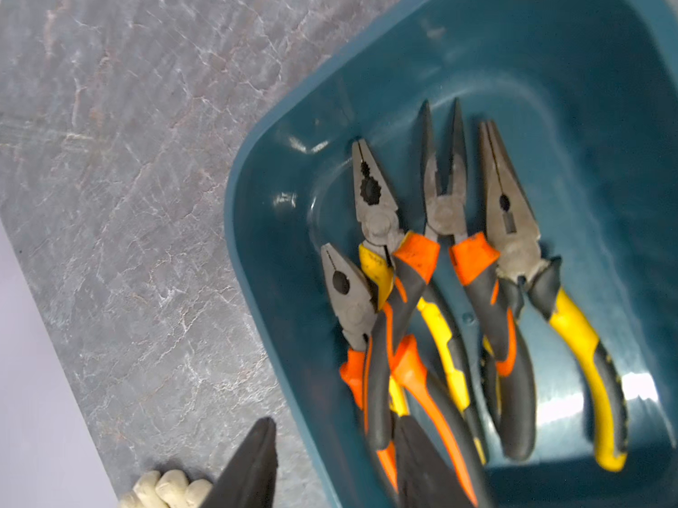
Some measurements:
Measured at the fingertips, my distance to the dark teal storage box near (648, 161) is 132 millimeters.
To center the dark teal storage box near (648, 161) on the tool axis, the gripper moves 104 millimeters right and 71 millimeters up.
